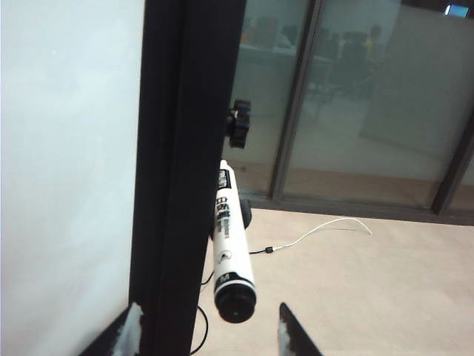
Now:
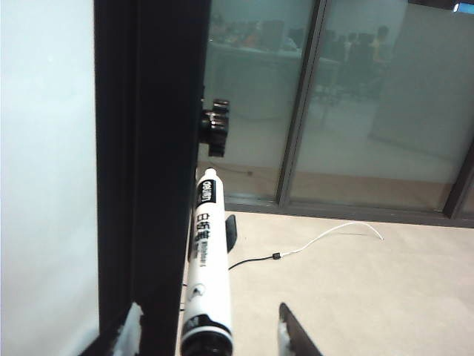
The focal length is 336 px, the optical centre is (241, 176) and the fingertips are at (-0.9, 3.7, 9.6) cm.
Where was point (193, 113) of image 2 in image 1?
[223, 111]
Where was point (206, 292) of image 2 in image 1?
[232, 256]
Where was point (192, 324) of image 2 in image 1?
[224, 279]
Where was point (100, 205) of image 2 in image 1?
[137, 190]
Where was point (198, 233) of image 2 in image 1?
[220, 213]
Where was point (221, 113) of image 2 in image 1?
[243, 111]
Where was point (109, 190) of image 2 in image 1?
[147, 176]
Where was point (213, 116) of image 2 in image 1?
[237, 114]
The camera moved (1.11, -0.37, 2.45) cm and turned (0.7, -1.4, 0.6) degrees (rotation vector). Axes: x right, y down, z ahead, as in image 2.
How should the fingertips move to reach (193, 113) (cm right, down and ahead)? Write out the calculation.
In image 1: (223, 111)
Lens distortion: small
With the camera's turn undone = (223, 111) rotated by (-0.7, 1.4, -0.6) degrees = (231, 115)
Shift in x = 231 - 193 = 38 px
Pixels from centre = 231 - 241 = -10 px
Depth = (focal length * move right - pixels from centre * move ahead) / shift = (336 * 1.11 - (-10) * 2.45) / 38 = (372.96 - (-24.5)) / 38 = 397.46 / 38 = 10.5 cm
Right of the camera = (x - centre x) * depth / focal length = (193 - 241) * 10.5 / 336 = -1.5 cm
Down from the camera = (y - centre y) * depth / focal length = (113 - 176) * 10.5 / 336 = -2.0 cm
Offset = (right, down, depth) - fingertips = (-1.5, -2.0, 10.5) - (-0.9, 3.7, 9.6) = (-0.6, -5.7, 0.9) cm
Between the fingers? no
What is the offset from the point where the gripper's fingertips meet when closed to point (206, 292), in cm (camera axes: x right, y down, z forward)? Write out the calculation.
In image 1: (232, 256)
Lens distortion: small
With the camera's turn undone = (232, 256) rotated by (-0.7, 1.4, -0.6) degrees = (241, 260)
Shift in x = 241 - 206 = 35 px
Pixels from centre = 241 - 241 = 0 px
Depth = (focal length * move right - pixels from centre * move ahead) / shift = (336 * 1.11 - 0 * 2.45) / 35 = (372.96 - 0) / 35 = 372.96 / 35 = 10.7 cm
Right of the camera = (x - centre x) * depth / focal length = (206 - 241) * 10.7 / 336 = -1.1 cm
Down from the camera = (y - centre y) * depth / focal length = (292 - 176) * 10.7 / 336 = 3.7 cm
Offset = (right, down, depth) - fingertips = (-1.1, 3.7, 10.7) - (-0.9, 3.7, 9.6) = (-0.2, 0.0, 1.1) cm
Between the fingers? maybe
